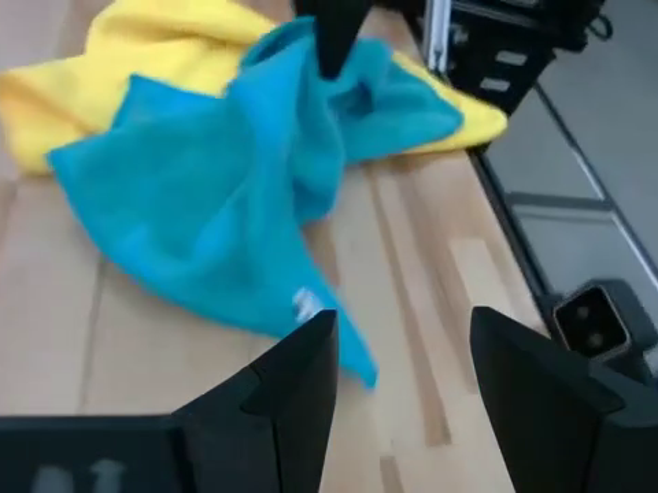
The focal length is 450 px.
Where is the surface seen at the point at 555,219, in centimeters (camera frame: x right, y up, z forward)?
(91.7, 10.8, 172.2)

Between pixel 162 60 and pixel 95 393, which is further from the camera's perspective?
pixel 162 60

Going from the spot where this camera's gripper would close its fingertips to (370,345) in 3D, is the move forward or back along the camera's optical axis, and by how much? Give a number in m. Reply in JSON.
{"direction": "forward", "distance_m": 0.146}

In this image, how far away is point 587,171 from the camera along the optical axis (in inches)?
78.36

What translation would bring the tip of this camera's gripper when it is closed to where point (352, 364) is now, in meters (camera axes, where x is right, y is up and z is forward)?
(-0.005, -0.043, 0.126)

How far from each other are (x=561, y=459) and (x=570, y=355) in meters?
0.019

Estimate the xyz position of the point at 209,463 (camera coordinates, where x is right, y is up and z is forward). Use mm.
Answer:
(-10, -19, 39)

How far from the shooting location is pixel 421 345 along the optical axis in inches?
10.37

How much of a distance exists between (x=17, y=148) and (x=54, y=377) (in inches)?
5.27

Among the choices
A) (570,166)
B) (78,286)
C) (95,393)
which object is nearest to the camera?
(95,393)

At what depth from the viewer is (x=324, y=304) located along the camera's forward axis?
0.244 m

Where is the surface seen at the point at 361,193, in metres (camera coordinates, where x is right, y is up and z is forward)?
(0.024, 0.039, 0.325)

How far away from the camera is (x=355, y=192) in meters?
0.325

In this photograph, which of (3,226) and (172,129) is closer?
(3,226)

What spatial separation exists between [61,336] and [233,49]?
25.1 cm

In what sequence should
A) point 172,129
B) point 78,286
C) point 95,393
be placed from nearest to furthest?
point 95,393 → point 78,286 → point 172,129

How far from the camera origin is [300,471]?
0.228 feet

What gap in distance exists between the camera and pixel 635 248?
5.719 feet

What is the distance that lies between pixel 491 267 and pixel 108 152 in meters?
0.257

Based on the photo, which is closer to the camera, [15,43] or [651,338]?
[651,338]

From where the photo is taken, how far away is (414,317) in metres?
0.274

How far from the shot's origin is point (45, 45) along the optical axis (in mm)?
330

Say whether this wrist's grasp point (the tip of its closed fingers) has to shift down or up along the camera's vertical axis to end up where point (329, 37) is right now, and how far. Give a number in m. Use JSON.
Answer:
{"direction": "up", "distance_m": 0.120}

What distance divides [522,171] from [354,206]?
5.789ft

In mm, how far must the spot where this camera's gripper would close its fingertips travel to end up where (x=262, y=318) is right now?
141

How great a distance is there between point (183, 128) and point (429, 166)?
0.193 meters

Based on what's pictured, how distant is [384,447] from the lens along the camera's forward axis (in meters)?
0.223
